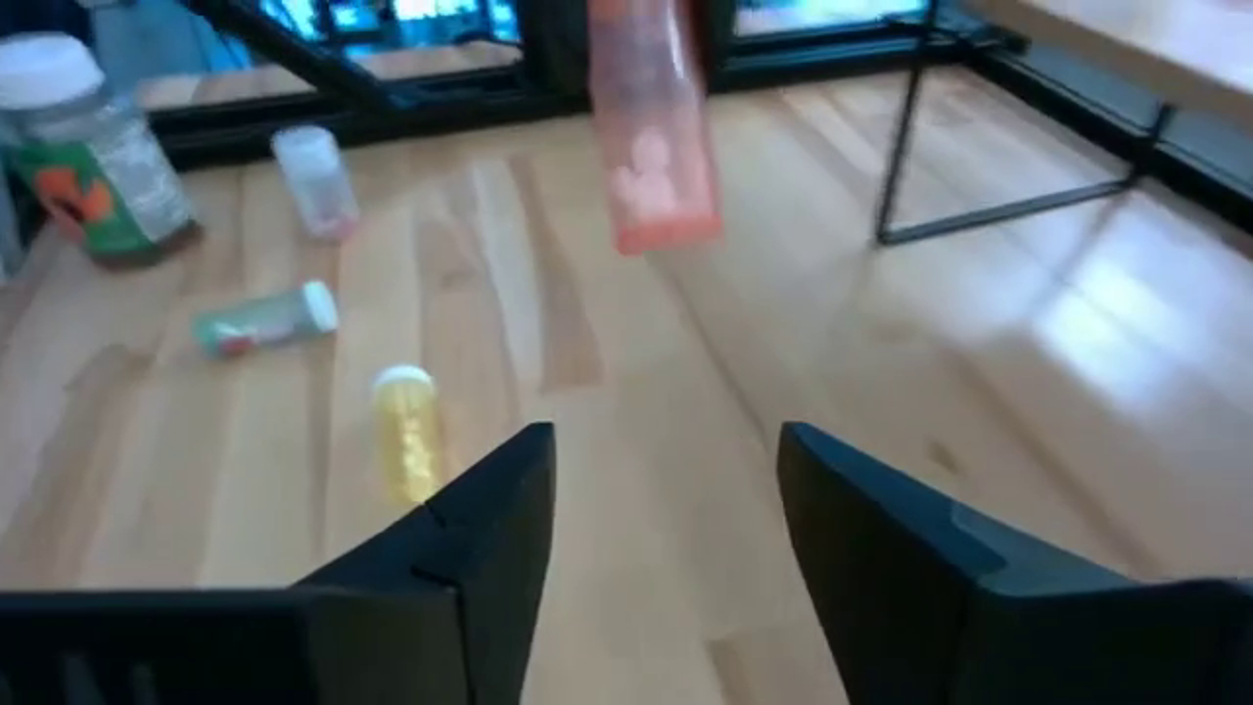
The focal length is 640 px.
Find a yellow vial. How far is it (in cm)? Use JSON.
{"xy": [404, 425], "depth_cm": 28.0}
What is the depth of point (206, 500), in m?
0.26
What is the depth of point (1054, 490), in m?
0.26
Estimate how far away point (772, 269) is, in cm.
36.7
